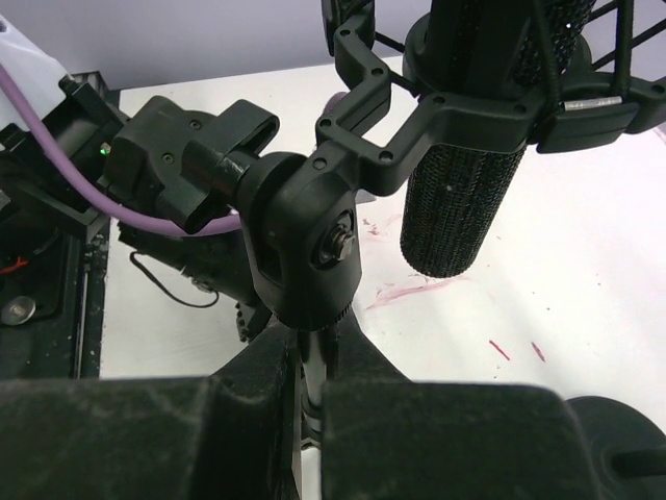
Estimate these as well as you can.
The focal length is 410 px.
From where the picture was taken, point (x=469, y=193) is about 0.159 m away.
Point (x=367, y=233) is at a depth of 0.449 m.
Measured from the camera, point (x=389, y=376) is 0.077 m away.
